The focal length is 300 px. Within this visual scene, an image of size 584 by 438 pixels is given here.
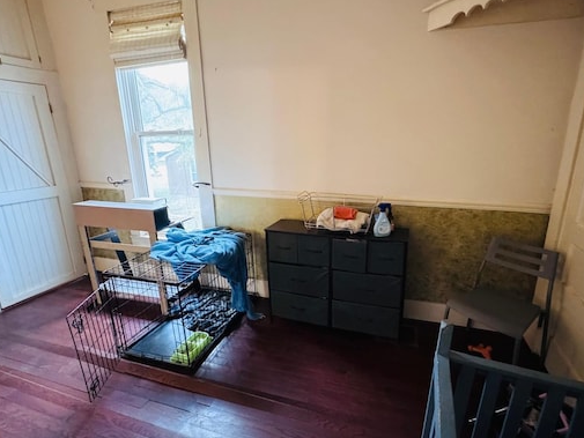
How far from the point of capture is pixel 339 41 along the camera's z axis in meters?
2.02

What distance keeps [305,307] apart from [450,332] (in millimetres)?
1392

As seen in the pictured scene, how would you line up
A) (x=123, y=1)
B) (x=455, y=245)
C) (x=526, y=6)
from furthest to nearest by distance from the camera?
1. (x=123, y=1)
2. (x=455, y=245)
3. (x=526, y=6)

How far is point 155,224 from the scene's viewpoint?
7.77 ft

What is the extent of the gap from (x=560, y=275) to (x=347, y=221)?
1.31m

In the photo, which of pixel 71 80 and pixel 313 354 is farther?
pixel 71 80

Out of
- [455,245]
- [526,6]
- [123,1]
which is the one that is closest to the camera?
[526,6]

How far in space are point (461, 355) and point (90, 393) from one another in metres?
1.99

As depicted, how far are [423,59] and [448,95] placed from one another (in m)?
0.28

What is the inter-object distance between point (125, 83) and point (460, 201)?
116 inches

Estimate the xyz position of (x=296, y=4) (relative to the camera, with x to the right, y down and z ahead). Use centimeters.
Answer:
(4, -149, 206)

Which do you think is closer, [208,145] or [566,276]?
[566,276]

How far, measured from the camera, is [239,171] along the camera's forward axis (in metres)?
2.53

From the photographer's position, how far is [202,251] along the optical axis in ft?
6.97

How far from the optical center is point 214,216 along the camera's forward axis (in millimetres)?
2731

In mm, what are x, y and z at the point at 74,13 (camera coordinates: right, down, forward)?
(-1848, -1769, 2726)

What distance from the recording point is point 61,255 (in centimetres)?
317

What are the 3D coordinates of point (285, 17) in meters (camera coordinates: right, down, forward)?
(-0.04, -1.42, 2.11)

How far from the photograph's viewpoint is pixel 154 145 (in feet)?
9.41

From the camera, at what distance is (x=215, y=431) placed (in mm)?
1531

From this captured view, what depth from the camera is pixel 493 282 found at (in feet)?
6.71

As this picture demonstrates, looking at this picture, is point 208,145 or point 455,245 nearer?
point 455,245

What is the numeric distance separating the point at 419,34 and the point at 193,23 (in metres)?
1.66
